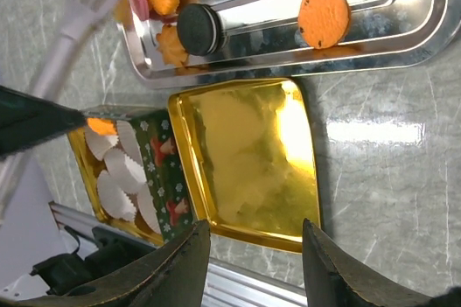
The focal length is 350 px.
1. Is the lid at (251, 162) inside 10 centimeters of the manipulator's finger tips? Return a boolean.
false
